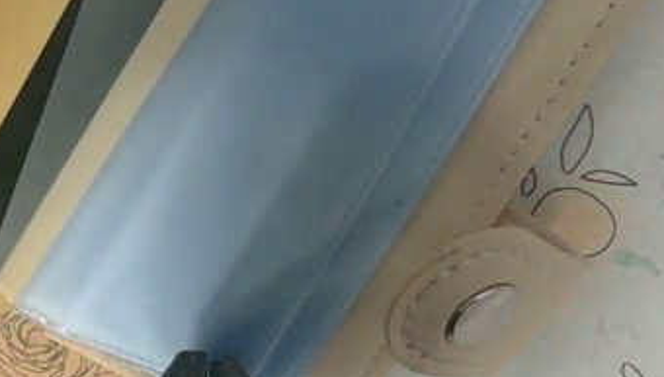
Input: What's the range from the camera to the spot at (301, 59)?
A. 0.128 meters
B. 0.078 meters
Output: A
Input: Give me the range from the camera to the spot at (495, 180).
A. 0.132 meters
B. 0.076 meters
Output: A
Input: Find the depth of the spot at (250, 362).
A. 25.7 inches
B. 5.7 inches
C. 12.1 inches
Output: B
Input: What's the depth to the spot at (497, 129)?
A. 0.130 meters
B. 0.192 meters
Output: A
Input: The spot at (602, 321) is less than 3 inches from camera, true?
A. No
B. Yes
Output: A
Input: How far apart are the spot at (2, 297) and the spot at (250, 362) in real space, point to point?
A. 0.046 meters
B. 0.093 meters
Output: A
